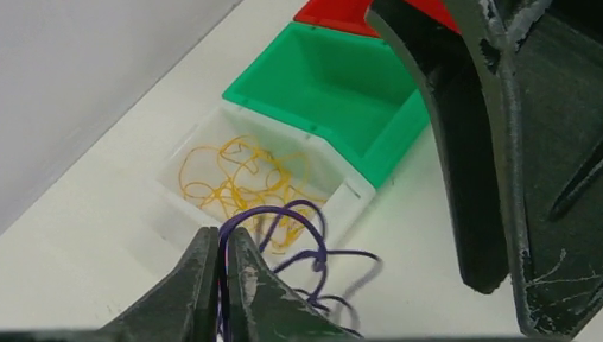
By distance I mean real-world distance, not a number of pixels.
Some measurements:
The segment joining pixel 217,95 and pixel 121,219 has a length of 200 mm.
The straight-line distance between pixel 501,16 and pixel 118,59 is 650 mm.
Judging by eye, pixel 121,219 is 576 mm from the camera.
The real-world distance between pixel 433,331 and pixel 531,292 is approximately 275 mm.
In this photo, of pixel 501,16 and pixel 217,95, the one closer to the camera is pixel 501,16.
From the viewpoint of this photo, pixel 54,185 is 653 mm away.
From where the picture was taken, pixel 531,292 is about 142 mm away.
